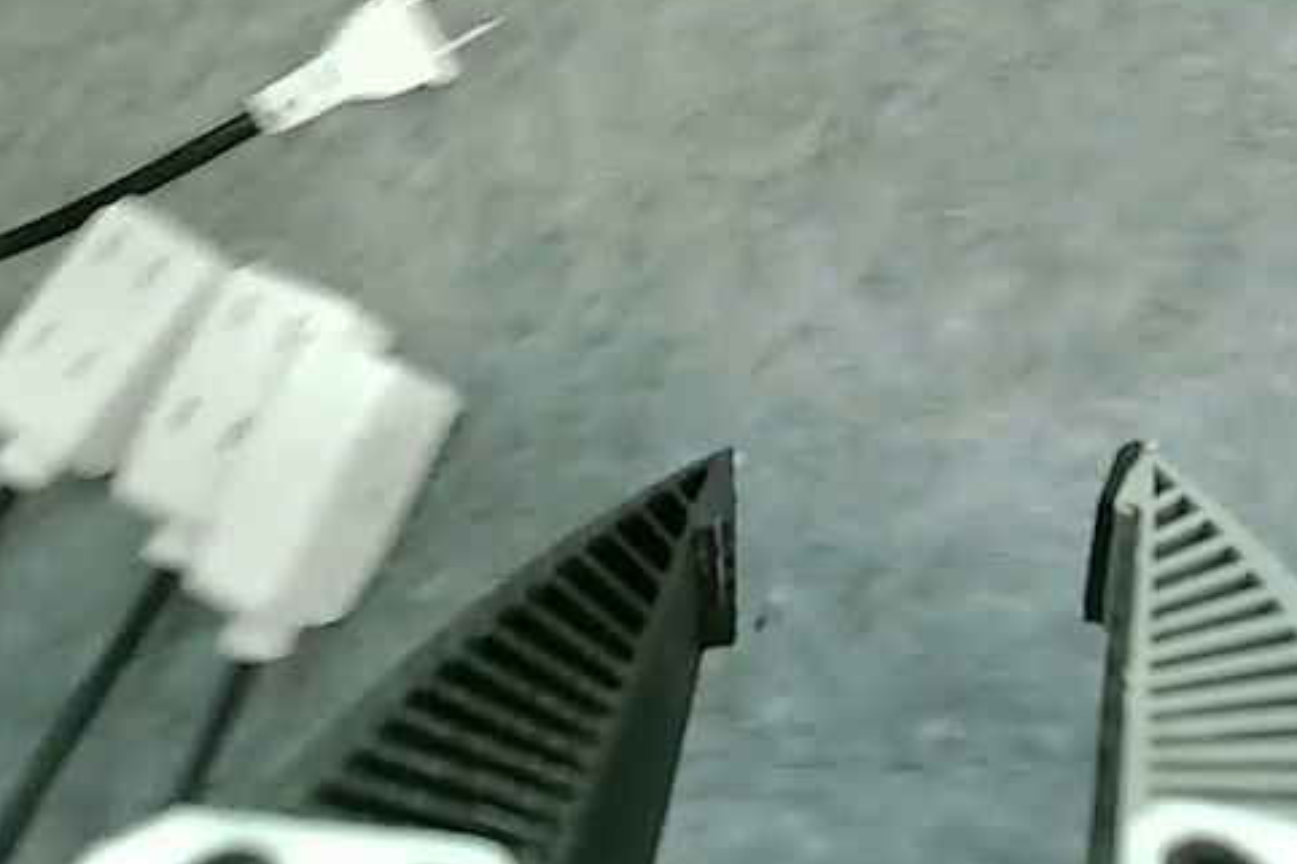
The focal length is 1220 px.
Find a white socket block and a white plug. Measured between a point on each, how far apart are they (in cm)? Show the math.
White socket block: at (265, 316), depth ≈ 23.3 cm
White plug: at (60, 391), depth ≈ 23.5 cm
Offset across the image ≈ 4.2 cm
Depth offset = 23.5 − 23.3 = 0.2 cm
Distance = √(offset across the image² + depth offset²) = √(4.2² + 0.2²) = 4.2 cm
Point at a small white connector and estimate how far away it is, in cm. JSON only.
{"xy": [391, 52], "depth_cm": 25.9}
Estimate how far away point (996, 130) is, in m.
0.250
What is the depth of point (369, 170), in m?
0.265
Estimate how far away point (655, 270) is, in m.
0.248
